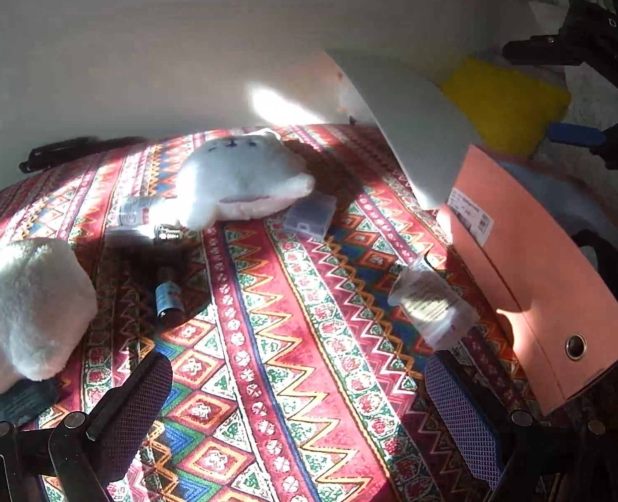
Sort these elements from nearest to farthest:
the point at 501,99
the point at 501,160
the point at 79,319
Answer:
the point at 79,319 < the point at 501,160 < the point at 501,99

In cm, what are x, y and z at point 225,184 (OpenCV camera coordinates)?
(-7.5, -6.1, 22.4)

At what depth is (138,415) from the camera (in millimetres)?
60

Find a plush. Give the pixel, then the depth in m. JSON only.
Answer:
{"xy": [243, 177], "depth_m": 0.228}

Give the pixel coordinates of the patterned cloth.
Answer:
(285, 354)

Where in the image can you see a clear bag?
(431, 305)

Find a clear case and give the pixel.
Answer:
[310,218]

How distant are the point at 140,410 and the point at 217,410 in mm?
99

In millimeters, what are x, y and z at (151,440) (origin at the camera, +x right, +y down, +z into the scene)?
(-106, 128, 118)

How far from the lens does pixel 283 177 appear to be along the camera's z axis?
24.0cm

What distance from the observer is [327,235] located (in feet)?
0.89

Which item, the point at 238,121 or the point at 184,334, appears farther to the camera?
the point at 238,121

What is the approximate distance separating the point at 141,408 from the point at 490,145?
0.61 m

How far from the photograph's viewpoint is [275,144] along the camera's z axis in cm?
25.2

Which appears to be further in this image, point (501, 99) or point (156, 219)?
point (501, 99)

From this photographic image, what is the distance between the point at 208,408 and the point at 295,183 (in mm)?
204

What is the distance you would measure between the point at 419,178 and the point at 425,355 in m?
0.24

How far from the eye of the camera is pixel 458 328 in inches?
7.87

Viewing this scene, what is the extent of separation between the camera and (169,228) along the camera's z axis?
0.23 meters

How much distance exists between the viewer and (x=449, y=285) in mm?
242

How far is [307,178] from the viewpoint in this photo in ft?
0.81

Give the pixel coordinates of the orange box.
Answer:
[549,279]
